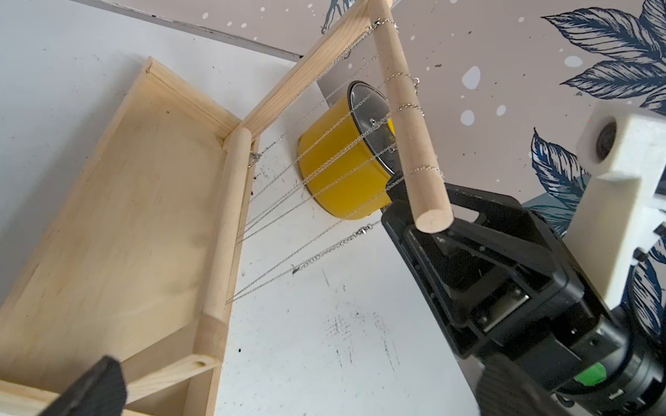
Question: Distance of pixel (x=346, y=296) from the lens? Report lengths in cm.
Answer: Close to 50 cm.

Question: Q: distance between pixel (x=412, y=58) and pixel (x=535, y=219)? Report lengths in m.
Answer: Close to 0.52 m.

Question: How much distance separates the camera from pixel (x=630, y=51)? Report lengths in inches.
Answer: It's roughly 19 in from the lens.

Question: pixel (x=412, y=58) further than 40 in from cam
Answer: no

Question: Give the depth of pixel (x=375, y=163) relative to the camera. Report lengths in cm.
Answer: Estimated at 47 cm.

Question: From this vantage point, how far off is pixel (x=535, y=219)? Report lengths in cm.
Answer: I'd say 23 cm.

